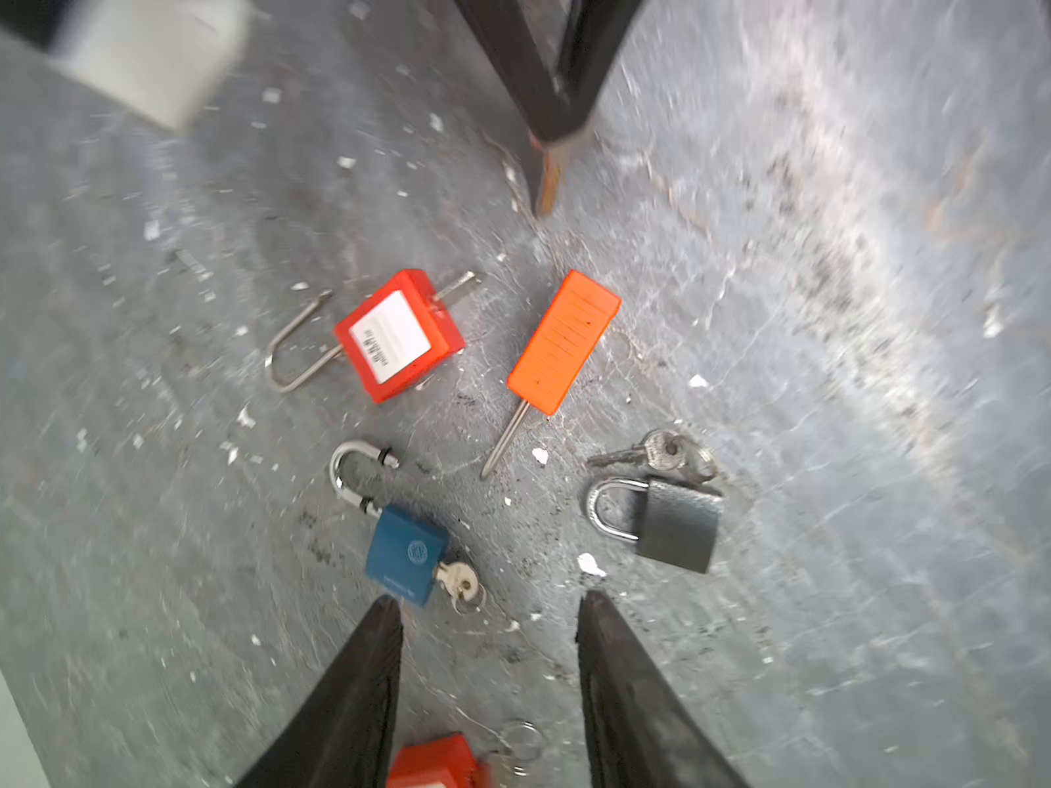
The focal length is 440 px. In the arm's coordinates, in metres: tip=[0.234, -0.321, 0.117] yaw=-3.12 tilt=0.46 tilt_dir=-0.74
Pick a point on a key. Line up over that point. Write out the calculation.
Key: at (579, 316)
Where the gripper would land: (565, 457)
Error right in the picture ≈ 0.009 m
Error up in the picture ≈ 0.060 m
Picture right, in the arm's axes = (cos(yaw), sin(yaw)) = (cos(-3.12), sin(-3.12)) = (-1.000, -0.022)
Picture up, in the arm's axes = (-sin(yaw), cos(yaw)) = (0.022, -1.000)
Move = error right × picture right + error up × picture up = 0.009 × (-1.000, -0.022) + 0.060 × (0.022, -1.000) = (-0.008, -0.060) m
Target = tip + move = (0.234, -0.321) + (-0.008, -0.060) = (0.226, -0.381) m
Distance to move = √((-0.008)² + (-0.060)²) = 0.061 m
Lined up already (within 0.02 m)? 0.061 ≥ 0.02, so no
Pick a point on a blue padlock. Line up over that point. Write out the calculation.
Blue padlock: at (408, 543)
Where the gripper would land: (565, 457)
Error right in the picture ≈ -0.071 m
Error up in the picture ≈ -0.043 m
Picture right, in the arm's axes = (cos(yaw), sin(yaw)) = (cos(-3.12), sin(-3.12)) = (-1.000, -0.022)
Picture up, in the arm's axes = (-sin(yaw), cos(yaw)) = (0.022, -1.000)
Move = error right × picture right + error up × picture up = -0.071 × (-1.000, -0.022) + (-0.043) × (0.022, -1.000) = (0.070, 0.045) m
Target = tip + move = (0.234, -0.321) + (0.070, 0.045) = (0.304, -0.276) m
Distance to move = √(0.070² + 0.045²) = 0.083 m
Lined up already (within 0.02 m)? 0.083 ≥ 0.02, so no
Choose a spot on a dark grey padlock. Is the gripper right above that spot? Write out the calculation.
Dark grey padlock: at (675, 529)
Where the gripper would land: (565, 457)
Error right in the picture ≈ 0.047 m
Error up in the picture ≈ -0.020 m
Picture right, in the arm's axes = (cos(yaw), sin(yaw)) = (cos(-3.12), sin(-3.12)) = (-1.000, -0.022)
Picture up, in the arm's axes = (-sin(yaw), cos(yaw)) = (0.022, -1.000)
Move = error right × picture right + error up × picture up = 0.047 × (-1.000, -0.022) + (-0.020) × (0.022, -1.000) = (-0.047, 0.019) m
Target = tip + move = (0.234, -0.321) + (-0.047, 0.019) = (0.187, -0.302) m
Distance to move = √((-0.047)² + 0.019²) = 0.051 m
Lined up (within 0.02 m)? 0.051 ≥ 0.02, so no
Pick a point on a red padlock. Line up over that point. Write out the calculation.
Red padlock: at (399, 335)
Where the gripper would land: (565, 457)
Error right in the picture ≈ -0.068 m
Error up in the picture ≈ 0.050 m
Picture right, in the arm's axes = (cos(yaw), sin(yaw)) = (cos(-3.12), sin(-3.12)) = (-1.000, -0.022)
Picture up, in the arm's axes = (-sin(yaw), cos(yaw)) = (0.022, -1.000)
Move = error right × picture right + error up × picture up = -0.068 × (-1.000, -0.022) + 0.050 × (0.022, -1.000) = (0.069, -0.049) m
Target = tip + move = (0.234, -0.321) + (0.069, -0.049) = (0.303, -0.370) m
Distance to move = √(0.069² + (-0.049)²) = 0.085 m
Lined up already (within 0.02 m)? 0.085 ≥ 0.02, so no
